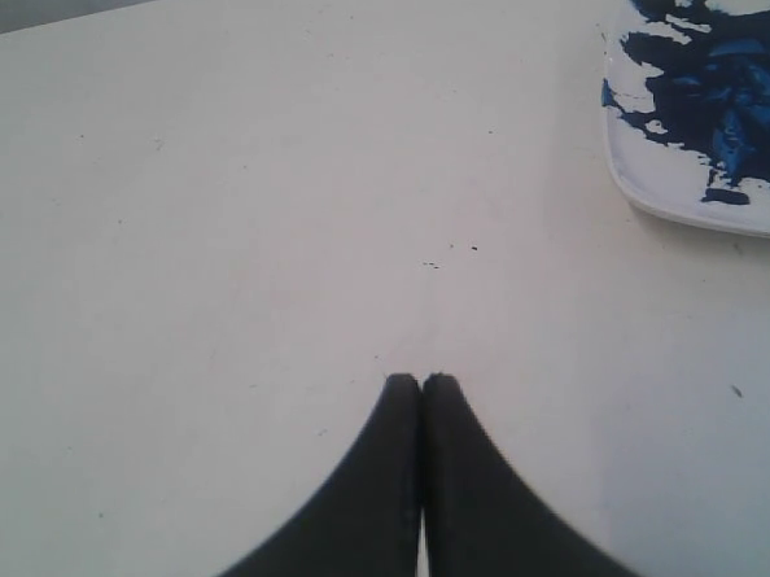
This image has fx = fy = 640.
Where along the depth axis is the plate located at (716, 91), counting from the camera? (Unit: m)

0.360

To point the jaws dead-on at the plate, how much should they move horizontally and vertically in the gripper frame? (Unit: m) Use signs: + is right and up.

(0.167, 0.029)

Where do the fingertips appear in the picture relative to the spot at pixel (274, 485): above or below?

above

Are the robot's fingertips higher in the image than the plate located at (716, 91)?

no

